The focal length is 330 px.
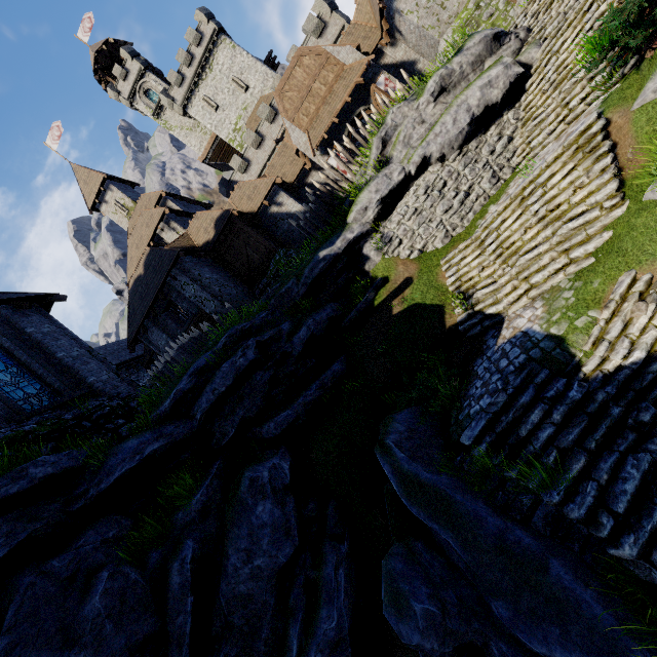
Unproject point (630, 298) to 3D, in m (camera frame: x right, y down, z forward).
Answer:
(5.60, -0.56, 6.09)

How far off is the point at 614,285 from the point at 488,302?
3507mm

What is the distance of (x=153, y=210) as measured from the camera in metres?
25.3

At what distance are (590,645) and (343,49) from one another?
2632cm

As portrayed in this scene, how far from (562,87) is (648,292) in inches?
313

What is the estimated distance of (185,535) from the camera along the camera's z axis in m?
8.06

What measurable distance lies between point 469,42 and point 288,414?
597 inches

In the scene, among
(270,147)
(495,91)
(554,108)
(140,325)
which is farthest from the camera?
(270,147)

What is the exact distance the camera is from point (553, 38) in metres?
11.7

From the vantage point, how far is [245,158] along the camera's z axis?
37.0 meters

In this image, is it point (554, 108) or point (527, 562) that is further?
point (554, 108)

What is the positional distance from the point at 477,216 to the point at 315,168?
52.1 ft

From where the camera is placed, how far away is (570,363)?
6496 millimetres

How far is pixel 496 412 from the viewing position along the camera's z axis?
6754mm

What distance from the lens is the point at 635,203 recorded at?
6441 mm

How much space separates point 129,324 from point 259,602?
1810cm

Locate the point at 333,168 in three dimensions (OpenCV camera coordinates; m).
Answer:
(0.23, -7.84, 16.12)

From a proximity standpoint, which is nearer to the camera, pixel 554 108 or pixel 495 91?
pixel 554 108

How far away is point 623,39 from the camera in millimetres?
6969

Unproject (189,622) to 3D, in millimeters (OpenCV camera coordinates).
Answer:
(-2991, 6323, 7062)

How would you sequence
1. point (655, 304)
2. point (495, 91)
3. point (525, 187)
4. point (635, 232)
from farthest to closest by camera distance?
1. point (495, 91)
2. point (525, 187)
3. point (635, 232)
4. point (655, 304)

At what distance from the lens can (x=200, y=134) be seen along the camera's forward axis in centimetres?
4550

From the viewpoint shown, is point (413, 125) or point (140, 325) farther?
point (140, 325)
